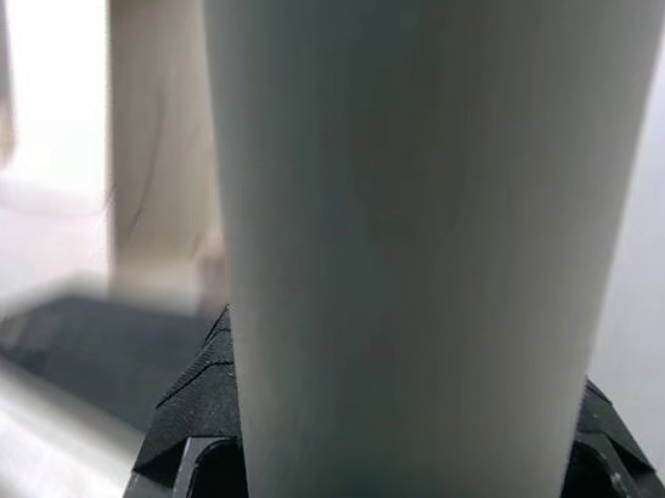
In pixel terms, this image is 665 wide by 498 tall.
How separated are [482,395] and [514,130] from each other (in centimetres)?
2.8

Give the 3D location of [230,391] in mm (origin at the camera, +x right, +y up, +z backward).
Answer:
(-14, -19, -67)

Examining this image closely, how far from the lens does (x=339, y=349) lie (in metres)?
0.051

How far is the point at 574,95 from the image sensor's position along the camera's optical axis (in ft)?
0.143

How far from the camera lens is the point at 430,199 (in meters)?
0.045

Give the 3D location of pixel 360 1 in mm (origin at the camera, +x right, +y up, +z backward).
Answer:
(2, 20, -39)

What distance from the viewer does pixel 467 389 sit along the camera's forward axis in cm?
5.2

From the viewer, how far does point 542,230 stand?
48 mm

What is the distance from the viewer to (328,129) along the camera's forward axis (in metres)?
0.044

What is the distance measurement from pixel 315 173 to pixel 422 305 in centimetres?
1.7

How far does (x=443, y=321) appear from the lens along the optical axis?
49 mm

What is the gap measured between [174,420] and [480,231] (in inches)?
1.83

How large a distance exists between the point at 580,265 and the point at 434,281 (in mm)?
16

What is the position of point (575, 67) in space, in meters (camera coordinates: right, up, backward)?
(0.021, 0.016, -0.043)

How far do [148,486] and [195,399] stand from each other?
0.040 ft

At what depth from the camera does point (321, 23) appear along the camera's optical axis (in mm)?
41

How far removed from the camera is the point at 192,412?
0.065 meters

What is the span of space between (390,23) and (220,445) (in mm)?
51
